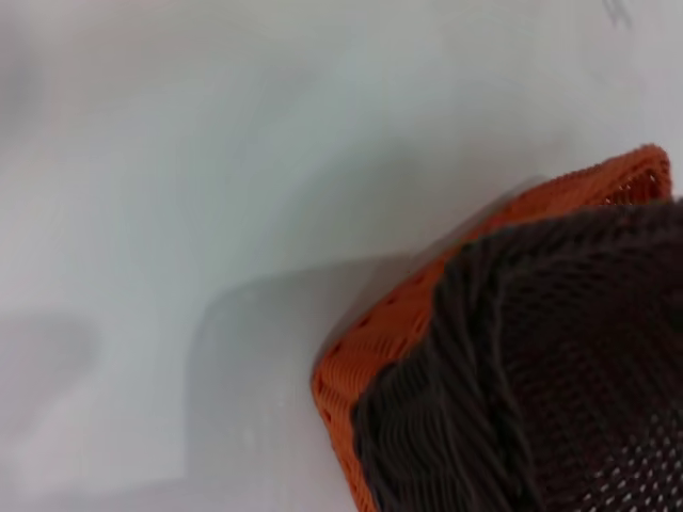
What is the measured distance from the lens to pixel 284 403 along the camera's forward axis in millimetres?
354

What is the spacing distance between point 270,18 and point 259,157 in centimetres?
6.5

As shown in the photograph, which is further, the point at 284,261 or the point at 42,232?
the point at 284,261

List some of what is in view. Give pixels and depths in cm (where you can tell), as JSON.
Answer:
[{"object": "orange basket", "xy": [395, 332], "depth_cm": 32.2}, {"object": "brown basket", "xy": [555, 373]}]

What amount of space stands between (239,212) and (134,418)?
10.6cm

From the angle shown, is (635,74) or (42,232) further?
(635,74)

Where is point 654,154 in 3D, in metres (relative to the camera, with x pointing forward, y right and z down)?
(0.424, 0.198, -0.067)

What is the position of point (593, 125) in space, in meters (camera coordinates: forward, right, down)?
(0.536, 0.201, -0.109)

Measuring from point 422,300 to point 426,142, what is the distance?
0.358 feet

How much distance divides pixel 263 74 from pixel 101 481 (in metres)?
0.200

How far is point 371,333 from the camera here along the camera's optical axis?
0.337m

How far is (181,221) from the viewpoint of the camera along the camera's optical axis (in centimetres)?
29.3

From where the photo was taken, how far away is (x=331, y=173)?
1.147 ft

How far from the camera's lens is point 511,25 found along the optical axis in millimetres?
437

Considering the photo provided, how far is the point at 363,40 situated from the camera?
34.9 cm

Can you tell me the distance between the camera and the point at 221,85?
29.5 cm

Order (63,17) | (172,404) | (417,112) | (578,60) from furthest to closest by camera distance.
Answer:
(578,60) > (417,112) > (172,404) > (63,17)

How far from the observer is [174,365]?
0.303 m
